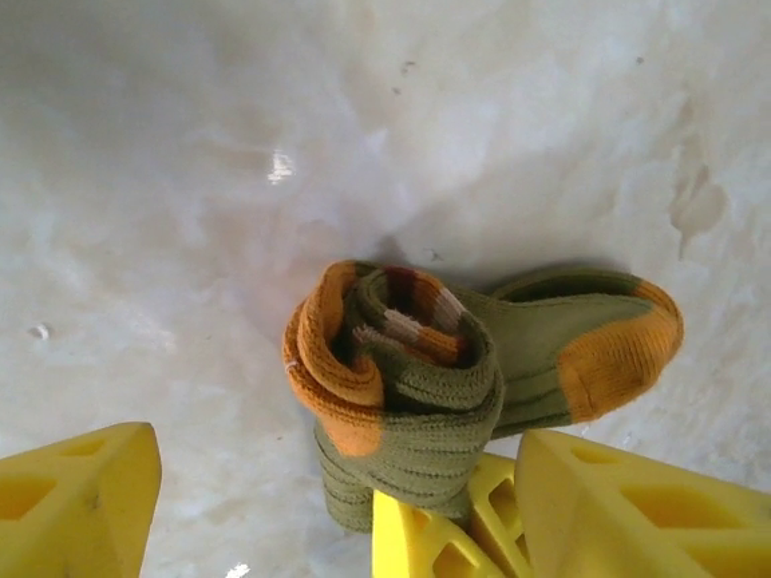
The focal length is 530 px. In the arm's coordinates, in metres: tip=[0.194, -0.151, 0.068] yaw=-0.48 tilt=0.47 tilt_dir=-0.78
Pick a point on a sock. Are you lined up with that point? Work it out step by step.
Sock: pixel (400, 387)
Going straight down, the gripper lands at: (286, 361)
Error right in the image ≈ 0.021 m
Error up in the image ≈ -0.006 m
Image right, in the arm's axes = (cos(yaw), sin(yaw)) = (cos(-0.48), sin(-0.48)) = (0.887, -0.462)
Image up, in the arm's axes = (-sin(yaw), cos(yaw)) = (0.462, 0.887)
Move = error right * image right + error up * image up = 0.021 * (0.887, -0.462) + (-0.006) * (0.462, 0.887) = (0.016, -0.015) m
Target = tip + move = (0.194, -0.151) + (0.016, -0.015) = (0.210, -0.166) m
Length of the move = sqrt(0.016^2 + (-0.015)^2) = 0.022 m
Lined up (within 0.02 m)? 0.022 >= 0.02, so no
